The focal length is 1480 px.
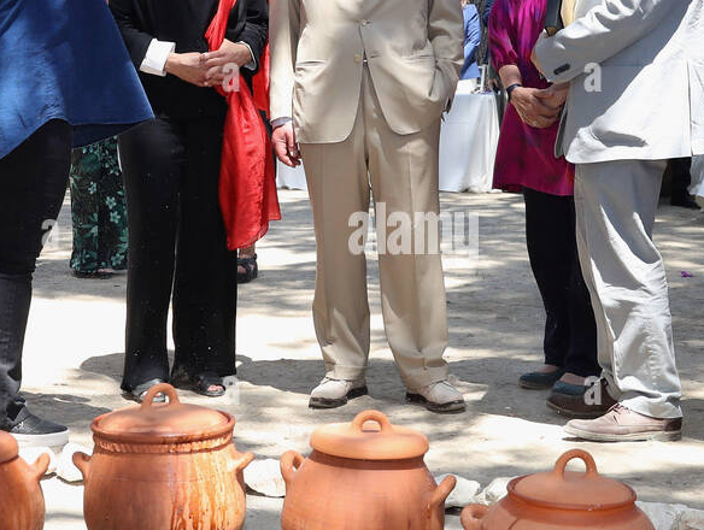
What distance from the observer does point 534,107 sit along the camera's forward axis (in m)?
5.33

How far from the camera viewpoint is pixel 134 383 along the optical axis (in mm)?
5657

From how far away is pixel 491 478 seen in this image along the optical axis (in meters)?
4.58

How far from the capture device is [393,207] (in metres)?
5.37

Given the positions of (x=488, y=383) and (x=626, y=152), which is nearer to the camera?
(x=626, y=152)

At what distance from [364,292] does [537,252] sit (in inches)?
29.1

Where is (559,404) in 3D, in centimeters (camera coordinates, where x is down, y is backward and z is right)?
(52, -546, 77)

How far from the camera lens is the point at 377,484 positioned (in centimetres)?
322

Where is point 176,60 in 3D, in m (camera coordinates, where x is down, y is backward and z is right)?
(-0.73, -5.36, -0.63)

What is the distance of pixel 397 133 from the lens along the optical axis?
5.34 m

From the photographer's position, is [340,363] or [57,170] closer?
[57,170]

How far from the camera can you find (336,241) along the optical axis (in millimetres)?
5486

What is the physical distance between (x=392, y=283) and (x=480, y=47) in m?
7.22

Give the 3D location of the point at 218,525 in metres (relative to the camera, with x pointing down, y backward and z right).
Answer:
(0.59, -3.33, -0.30)

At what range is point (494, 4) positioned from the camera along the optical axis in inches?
232

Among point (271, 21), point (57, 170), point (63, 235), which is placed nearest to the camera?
point (57, 170)

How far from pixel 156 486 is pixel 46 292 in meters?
5.00

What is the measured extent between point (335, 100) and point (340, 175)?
275 millimetres

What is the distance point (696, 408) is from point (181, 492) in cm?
276

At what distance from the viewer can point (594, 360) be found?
18.5 ft

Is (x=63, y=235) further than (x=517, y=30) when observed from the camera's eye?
Yes

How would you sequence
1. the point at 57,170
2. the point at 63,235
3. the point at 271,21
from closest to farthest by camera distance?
the point at 57,170
the point at 271,21
the point at 63,235

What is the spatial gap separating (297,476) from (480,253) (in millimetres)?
6178
